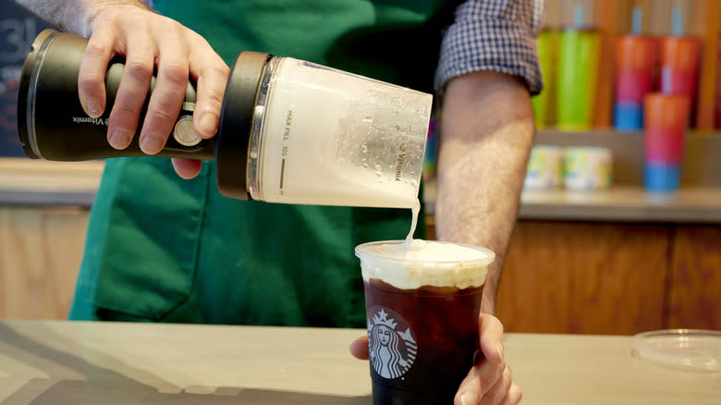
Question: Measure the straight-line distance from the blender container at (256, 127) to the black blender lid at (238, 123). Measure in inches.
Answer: ~0.5 inches.

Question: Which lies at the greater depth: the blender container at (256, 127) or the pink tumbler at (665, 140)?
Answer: The pink tumbler.

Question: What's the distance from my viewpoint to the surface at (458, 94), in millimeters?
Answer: ~1051 millimeters.

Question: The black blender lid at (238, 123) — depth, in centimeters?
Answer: ~78.9 centimeters.

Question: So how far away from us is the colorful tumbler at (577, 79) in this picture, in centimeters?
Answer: ~163.2 centimeters.

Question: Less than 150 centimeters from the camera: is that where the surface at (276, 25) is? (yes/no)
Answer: Yes.

